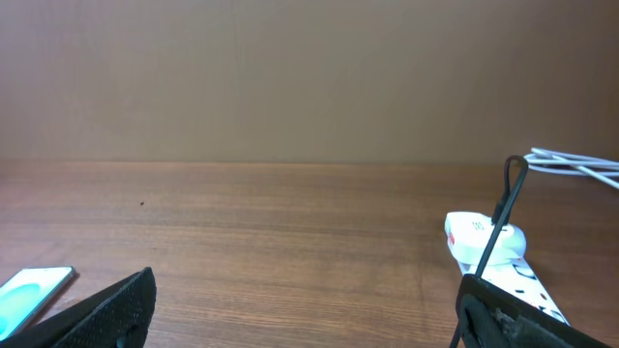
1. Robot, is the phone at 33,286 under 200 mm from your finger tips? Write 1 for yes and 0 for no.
0
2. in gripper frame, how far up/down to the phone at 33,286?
188 mm down
